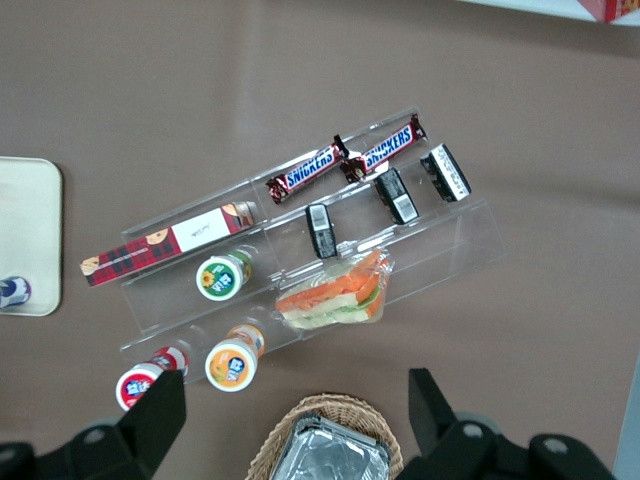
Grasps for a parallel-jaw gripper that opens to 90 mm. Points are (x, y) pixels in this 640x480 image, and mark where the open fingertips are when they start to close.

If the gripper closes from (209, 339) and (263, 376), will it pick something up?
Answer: Yes

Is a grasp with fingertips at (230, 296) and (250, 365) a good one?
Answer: No

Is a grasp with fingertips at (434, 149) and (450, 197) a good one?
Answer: No

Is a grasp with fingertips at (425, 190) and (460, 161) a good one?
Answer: Yes

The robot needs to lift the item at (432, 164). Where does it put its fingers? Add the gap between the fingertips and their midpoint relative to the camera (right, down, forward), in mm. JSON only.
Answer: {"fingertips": [[432, 144], [455, 206]], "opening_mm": 88, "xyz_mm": [161, -88, 519]}

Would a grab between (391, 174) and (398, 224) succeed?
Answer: No

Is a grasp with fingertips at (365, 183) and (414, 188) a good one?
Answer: Yes

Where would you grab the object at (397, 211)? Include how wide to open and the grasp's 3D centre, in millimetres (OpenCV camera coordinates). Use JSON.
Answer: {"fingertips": [[377, 208], [411, 190]], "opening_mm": 51, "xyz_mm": [95, -56, 521]}

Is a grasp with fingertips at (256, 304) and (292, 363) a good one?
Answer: No

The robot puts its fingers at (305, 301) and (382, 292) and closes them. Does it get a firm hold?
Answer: No

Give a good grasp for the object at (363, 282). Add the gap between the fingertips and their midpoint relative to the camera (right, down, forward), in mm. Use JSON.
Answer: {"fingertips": [[330, 261], [352, 332]], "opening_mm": 80, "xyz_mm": [19, 61, 416]}

